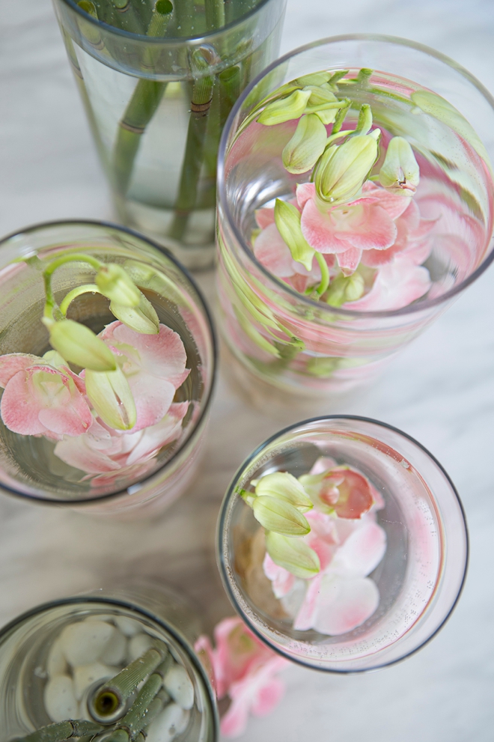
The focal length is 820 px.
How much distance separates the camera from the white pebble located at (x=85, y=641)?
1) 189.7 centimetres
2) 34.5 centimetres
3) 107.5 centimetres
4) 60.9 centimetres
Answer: 2) 34.5 centimetres
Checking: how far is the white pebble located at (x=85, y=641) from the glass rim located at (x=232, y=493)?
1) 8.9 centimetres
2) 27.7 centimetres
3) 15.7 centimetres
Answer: 1) 8.9 centimetres
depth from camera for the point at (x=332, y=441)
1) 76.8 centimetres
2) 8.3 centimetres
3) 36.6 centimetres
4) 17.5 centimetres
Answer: 3) 36.6 centimetres
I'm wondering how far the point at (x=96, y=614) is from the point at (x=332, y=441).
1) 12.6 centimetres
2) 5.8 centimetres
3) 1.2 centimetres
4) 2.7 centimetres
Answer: 1) 12.6 centimetres
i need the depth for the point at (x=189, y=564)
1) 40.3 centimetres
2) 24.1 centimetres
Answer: 1) 40.3 centimetres
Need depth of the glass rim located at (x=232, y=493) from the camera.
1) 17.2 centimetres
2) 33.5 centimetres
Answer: 2) 33.5 centimetres
